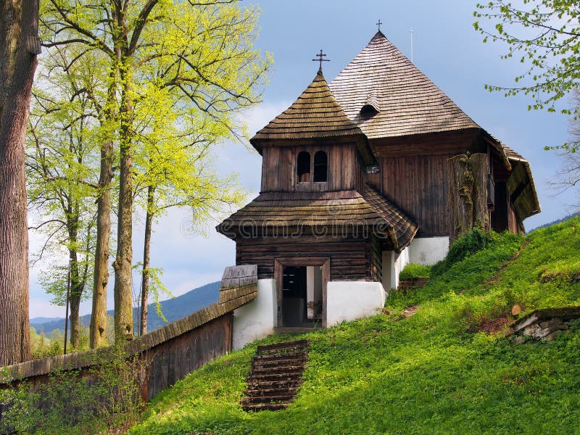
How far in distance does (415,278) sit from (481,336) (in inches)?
327

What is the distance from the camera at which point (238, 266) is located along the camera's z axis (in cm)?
1827

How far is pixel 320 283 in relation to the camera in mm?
22703

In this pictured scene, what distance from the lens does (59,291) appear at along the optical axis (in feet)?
98.6

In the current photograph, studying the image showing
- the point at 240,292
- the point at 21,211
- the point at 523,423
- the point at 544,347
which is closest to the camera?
the point at 523,423

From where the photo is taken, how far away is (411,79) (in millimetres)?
26250

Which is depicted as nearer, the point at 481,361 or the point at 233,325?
the point at 481,361

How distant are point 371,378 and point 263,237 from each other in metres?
6.83

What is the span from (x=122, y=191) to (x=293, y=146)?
5211mm

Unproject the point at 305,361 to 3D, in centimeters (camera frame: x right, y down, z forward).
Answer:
(35, 326, 1462)

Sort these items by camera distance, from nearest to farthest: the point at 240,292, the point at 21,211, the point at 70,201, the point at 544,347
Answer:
the point at 544,347 → the point at 21,211 → the point at 240,292 → the point at 70,201

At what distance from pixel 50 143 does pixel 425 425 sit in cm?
2066

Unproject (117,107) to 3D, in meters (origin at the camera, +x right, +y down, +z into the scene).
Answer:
(-4.89, -3.12, 18.33)

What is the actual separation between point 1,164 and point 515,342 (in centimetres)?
1150

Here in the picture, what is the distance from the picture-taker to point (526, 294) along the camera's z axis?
1370cm

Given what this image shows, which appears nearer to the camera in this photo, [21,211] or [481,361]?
[481,361]

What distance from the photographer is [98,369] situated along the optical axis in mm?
13648

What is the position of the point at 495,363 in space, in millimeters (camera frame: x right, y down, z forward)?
(3570, 2538, 11219)

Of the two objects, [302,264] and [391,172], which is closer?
[302,264]

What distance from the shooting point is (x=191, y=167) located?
19859 mm

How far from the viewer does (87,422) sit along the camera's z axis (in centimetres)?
1268

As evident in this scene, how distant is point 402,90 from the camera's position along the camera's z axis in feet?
84.7

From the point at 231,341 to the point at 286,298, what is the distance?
4368 millimetres
